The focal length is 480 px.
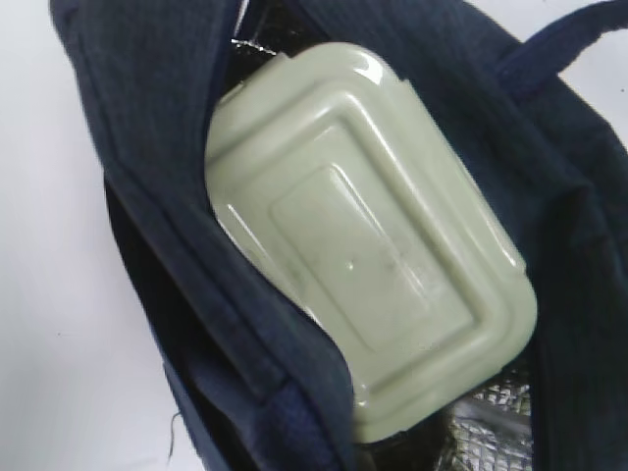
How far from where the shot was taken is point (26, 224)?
0.970 ft

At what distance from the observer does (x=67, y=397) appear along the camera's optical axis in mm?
277

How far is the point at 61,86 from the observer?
0.317m

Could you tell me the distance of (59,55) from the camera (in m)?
0.321

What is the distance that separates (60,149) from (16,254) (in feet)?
0.228

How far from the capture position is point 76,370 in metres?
0.280

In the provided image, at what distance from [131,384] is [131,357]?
0.049ft

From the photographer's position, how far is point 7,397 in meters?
0.273

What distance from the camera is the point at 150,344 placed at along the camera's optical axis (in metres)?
0.287

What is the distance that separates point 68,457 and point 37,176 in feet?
0.545

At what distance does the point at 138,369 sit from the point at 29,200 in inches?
4.86

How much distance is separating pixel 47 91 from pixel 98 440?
0.217 metres

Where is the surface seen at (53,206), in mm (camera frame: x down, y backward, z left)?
(-8, -300, 160)

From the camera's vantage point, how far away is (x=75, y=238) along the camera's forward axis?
29.7 cm

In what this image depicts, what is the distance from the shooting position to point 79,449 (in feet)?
0.890

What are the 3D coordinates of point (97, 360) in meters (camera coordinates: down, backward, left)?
(0.082, -0.283, 0.126)

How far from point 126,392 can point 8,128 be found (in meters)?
0.181

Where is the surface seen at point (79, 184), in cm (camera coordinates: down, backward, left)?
(-2.2, -30.4, 14.7)
